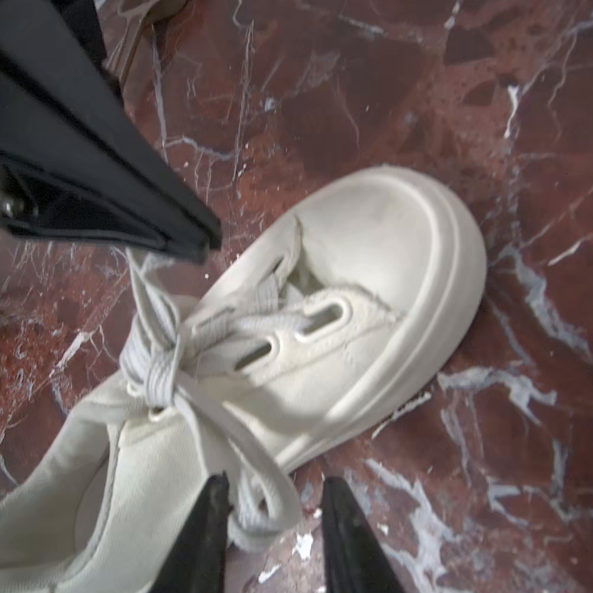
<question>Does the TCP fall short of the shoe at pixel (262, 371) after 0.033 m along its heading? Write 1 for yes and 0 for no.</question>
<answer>1</answer>
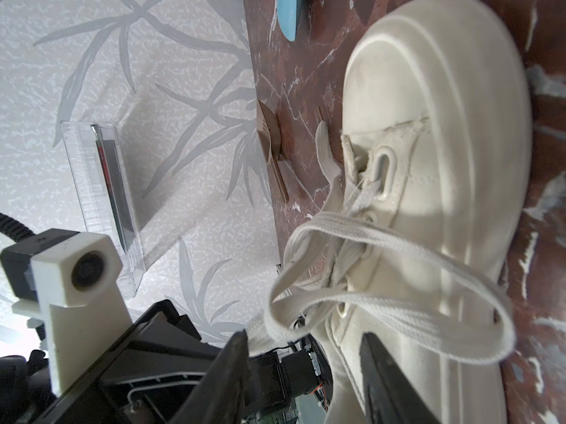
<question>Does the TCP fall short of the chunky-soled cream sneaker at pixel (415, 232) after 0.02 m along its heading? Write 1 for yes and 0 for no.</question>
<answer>1</answer>
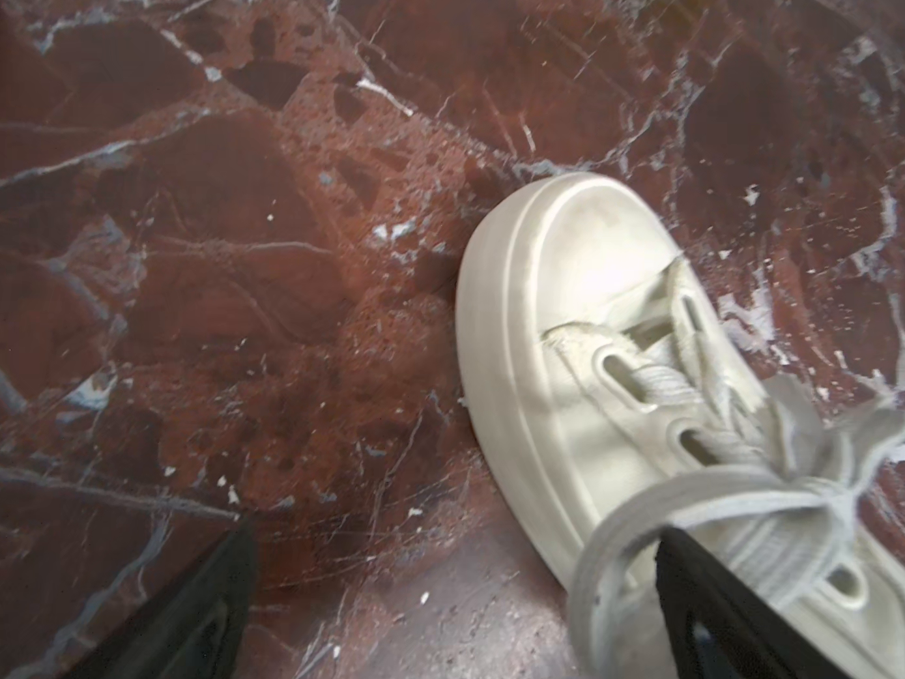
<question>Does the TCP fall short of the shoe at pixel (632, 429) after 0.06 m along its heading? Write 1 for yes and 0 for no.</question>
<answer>0</answer>
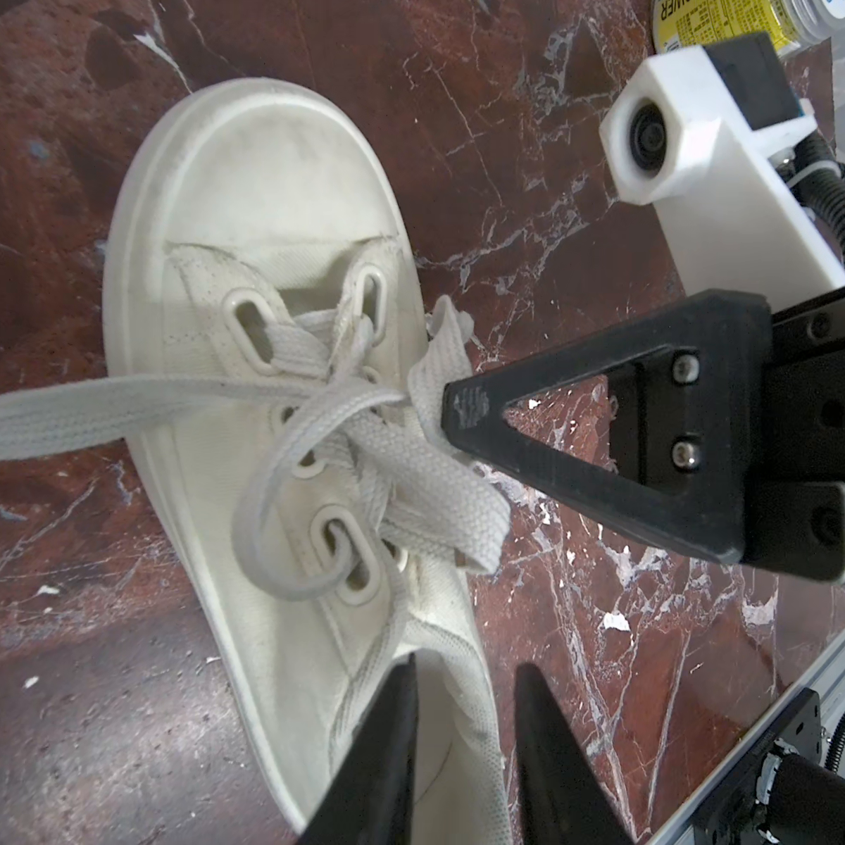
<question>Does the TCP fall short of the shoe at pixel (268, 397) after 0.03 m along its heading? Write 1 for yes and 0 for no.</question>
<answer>1</answer>
